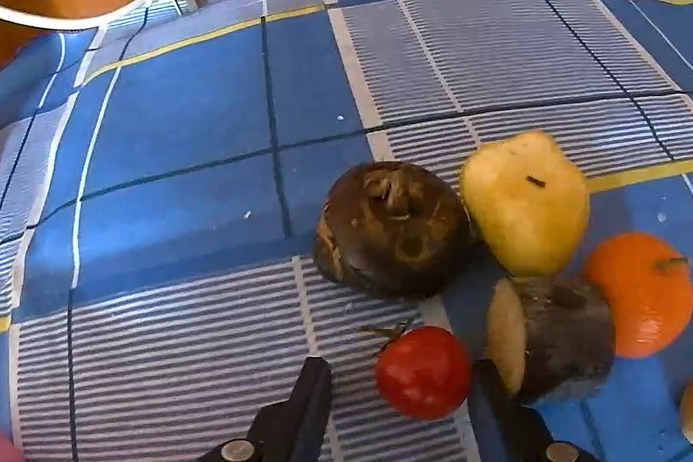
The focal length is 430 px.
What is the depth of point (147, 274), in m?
0.137
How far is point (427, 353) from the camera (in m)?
0.107
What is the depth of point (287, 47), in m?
0.198
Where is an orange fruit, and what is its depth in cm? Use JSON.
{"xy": [642, 276], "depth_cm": 10.7}
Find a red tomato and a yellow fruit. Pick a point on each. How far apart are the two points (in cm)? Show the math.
Red tomato: pixel (421, 370), depth ≈ 10.6 cm
Yellow fruit: pixel (526, 197), depth ≈ 11.0 cm
Gap across the image ≈ 5.3 cm
Depth gap = 11.0 − 10.6 = 0.4 cm
Total distance = √(gap across the image² + depth gap²) = √(5.3² + 0.4²) = 5.3 cm
